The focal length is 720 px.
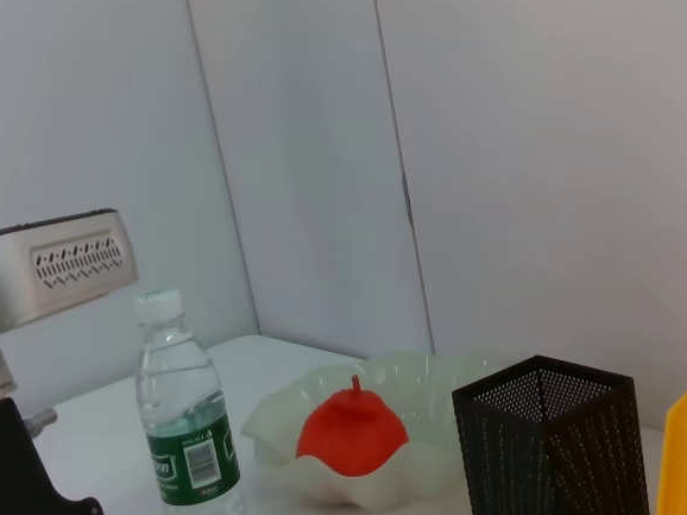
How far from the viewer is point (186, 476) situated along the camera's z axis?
1.694 ft

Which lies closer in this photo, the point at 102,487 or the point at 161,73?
the point at 102,487

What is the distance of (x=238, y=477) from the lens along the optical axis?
1.796 feet

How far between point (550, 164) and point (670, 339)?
0.159 metres

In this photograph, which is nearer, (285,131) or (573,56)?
(573,56)

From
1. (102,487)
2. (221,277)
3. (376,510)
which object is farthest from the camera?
(221,277)

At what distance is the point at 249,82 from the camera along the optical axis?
0.931 meters

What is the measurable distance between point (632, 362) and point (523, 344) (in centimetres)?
10.7

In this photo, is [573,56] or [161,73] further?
[161,73]

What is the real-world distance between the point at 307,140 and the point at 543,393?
49.4 cm

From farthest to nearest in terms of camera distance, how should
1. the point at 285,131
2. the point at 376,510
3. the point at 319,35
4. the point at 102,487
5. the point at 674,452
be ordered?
the point at 285,131 > the point at 319,35 > the point at 102,487 > the point at 376,510 > the point at 674,452

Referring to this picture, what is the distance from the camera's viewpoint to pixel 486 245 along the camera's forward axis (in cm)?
65.1

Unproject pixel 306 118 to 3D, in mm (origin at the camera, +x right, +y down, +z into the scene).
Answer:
(-44, -162, 841)

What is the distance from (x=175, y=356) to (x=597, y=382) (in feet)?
0.939

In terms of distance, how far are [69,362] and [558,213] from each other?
0.668 m

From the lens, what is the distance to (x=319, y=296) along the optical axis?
92.5 cm

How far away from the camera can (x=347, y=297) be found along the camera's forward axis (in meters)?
0.868

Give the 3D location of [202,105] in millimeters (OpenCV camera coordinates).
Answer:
(-201, -217, 1032)

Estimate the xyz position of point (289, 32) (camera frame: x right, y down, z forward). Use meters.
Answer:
(-0.061, -0.256, 0.824)

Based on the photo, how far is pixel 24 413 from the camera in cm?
91.7

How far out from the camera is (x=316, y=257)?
0.905m

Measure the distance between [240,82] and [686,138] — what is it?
24.02 inches

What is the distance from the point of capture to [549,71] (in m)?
0.549
